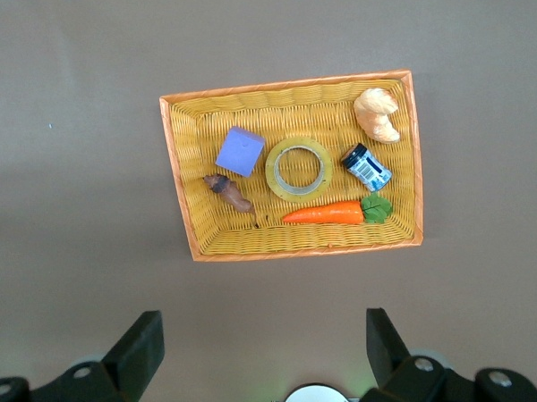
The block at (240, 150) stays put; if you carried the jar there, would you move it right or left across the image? Left.
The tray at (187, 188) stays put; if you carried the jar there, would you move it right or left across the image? Left.
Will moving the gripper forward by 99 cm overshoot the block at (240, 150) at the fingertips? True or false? True.
